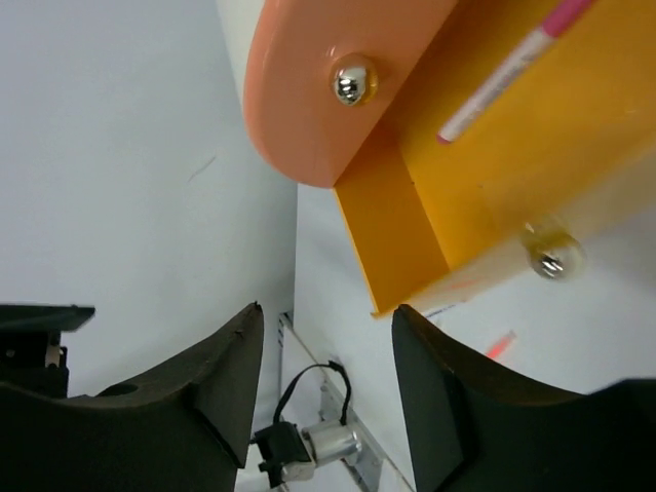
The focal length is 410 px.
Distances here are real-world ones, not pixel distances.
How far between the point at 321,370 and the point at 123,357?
1.398ft

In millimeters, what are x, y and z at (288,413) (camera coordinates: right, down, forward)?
(-93, 399, 955)

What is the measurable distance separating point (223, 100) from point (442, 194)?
56.9 cm

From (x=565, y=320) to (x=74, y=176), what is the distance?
0.741m

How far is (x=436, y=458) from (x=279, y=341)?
0.943 metres

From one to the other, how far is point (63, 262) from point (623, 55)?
82.7 centimetres

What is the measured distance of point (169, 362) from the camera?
0.092 metres

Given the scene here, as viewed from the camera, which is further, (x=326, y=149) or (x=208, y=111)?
(x=208, y=111)

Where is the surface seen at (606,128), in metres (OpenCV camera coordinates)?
(0.134, -0.056, 0.190)

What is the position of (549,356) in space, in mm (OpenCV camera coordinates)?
(193, 96, 343)

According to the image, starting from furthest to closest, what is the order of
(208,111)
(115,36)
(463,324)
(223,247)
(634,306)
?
(223,247) → (208,111) → (115,36) → (463,324) → (634,306)

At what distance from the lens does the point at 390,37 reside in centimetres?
17.9

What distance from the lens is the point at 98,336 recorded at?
80.7 cm

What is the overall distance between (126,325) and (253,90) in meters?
0.772

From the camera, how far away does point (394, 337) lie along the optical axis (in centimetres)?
14.0

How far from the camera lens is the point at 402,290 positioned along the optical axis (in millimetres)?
274

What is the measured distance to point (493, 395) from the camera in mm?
64

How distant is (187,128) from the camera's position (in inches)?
28.82

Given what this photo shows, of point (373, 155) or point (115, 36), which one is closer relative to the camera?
point (373, 155)

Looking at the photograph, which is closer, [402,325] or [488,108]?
[402,325]

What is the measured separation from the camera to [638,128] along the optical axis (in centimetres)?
17.8

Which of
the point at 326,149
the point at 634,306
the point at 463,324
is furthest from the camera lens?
the point at 463,324

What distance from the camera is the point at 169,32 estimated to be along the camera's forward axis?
0.664 meters
